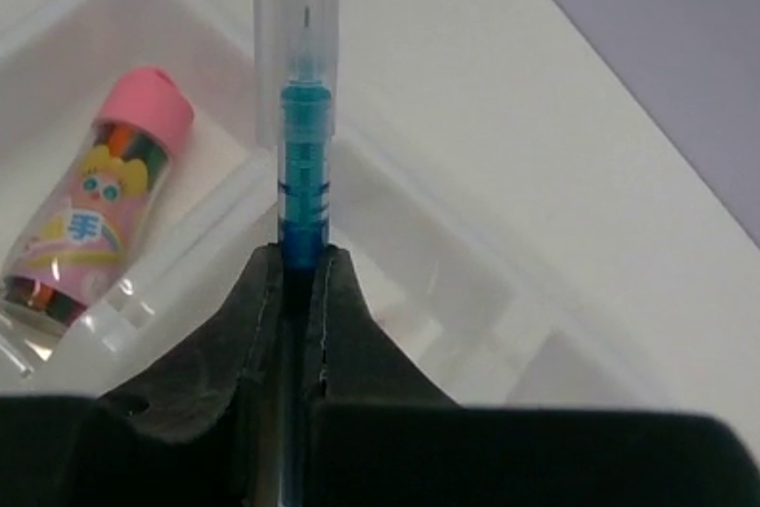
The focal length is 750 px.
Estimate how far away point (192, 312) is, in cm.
29.5
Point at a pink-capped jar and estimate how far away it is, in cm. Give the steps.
Position in the image: (71, 251)
Opposite edges: (27, 324), (175, 87)
Apparent span = √((175 - 27)² + (324 - 87)²) = 279 px
Real span ≈ 12.3 cm
Depth = focal length × real span / apparent span = 750 × 12.3 / 279 = 33.1 cm
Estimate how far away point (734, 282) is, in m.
0.441
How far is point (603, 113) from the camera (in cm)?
46.8
